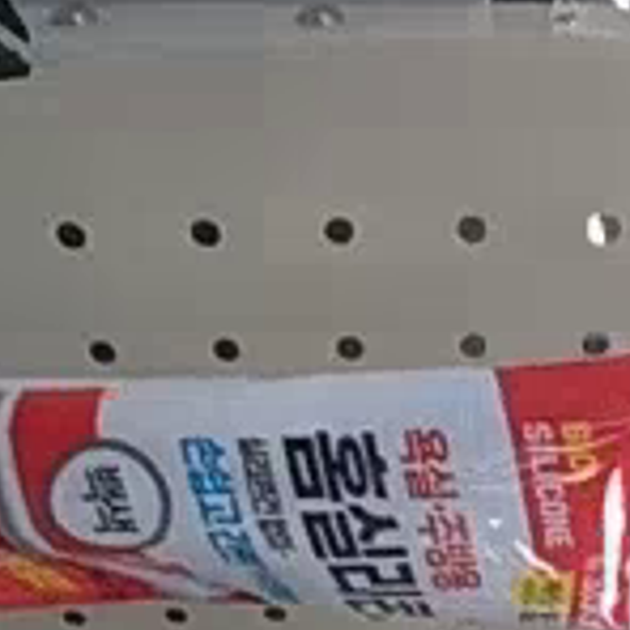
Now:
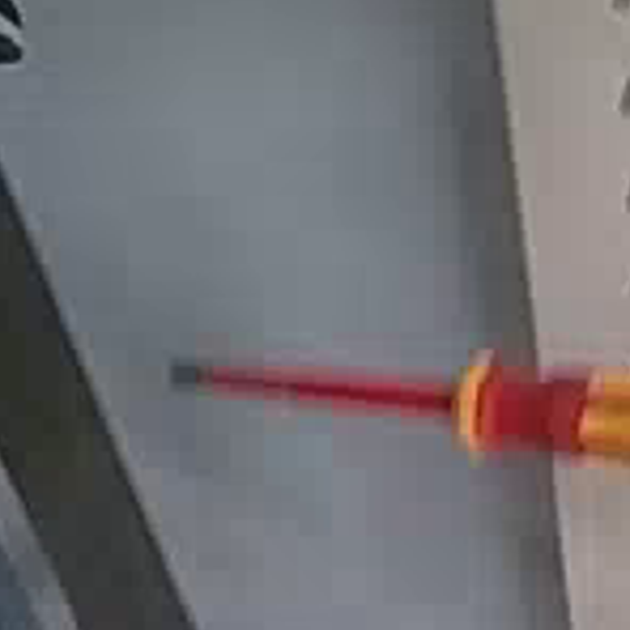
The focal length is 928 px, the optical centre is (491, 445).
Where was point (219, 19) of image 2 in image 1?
out of view
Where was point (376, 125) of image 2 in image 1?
out of view
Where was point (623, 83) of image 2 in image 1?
out of view
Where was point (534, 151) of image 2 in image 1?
out of view
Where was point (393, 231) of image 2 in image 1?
out of view
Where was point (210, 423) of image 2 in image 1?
out of view
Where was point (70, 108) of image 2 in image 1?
out of view
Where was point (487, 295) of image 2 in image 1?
out of view
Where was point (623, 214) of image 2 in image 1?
out of view
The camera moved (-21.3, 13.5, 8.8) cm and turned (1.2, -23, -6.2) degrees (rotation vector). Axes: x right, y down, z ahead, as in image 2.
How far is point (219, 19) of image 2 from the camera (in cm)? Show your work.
Match in image 1: out of view, so can't triangulate
Depth ≈ 33.3 cm
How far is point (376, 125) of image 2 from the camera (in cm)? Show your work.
Match in image 1: out of view, so can't triangulate
Depth ≈ 33.3 cm
